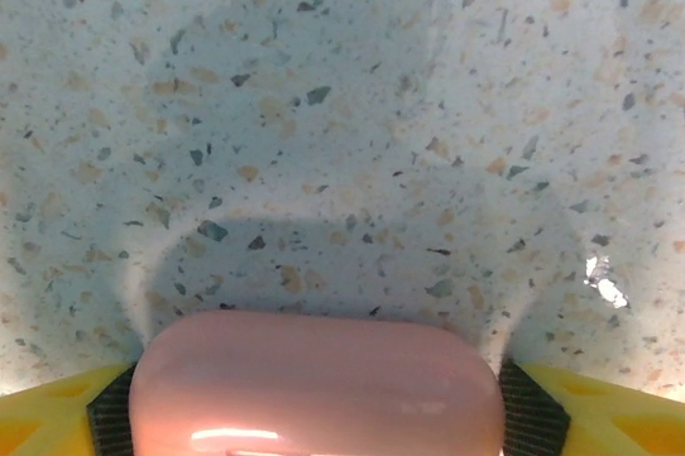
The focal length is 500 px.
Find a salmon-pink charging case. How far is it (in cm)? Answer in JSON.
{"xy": [260, 408], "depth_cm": 7.0}
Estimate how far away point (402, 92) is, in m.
0.074
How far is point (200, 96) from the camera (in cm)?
7.5
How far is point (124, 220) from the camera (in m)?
0.082
